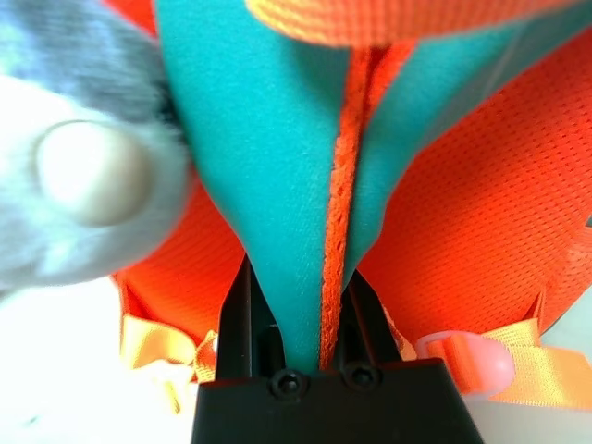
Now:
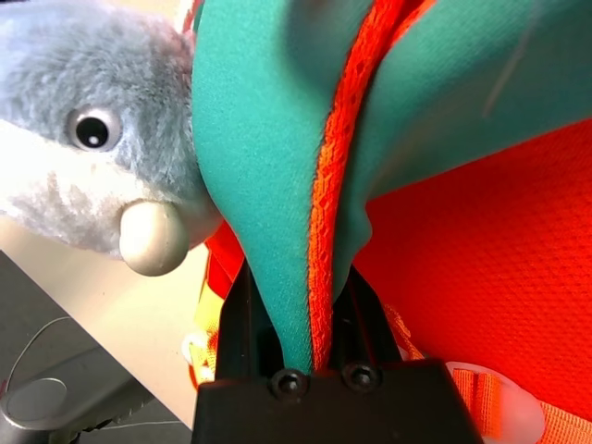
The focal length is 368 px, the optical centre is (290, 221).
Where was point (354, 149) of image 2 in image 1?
on the gripper
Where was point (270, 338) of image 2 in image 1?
on the gripper
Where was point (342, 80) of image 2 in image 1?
moved
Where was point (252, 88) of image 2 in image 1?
moved
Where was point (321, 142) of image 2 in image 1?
moved
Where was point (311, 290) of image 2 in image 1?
moved
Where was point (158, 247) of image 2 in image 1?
moved
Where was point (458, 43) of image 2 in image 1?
moved
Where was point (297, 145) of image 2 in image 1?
moved
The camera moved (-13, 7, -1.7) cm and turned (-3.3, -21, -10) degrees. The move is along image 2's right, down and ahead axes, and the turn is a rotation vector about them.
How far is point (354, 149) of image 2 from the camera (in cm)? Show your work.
Match in image 1: it moves with the camera, so can't triangulate
Estimated depth ≈ 6.8 cm
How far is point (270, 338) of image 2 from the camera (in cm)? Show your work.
Match in image 1: it moves with the camera, so can't triangulate
Estimated depth ≈ 8.3 cm
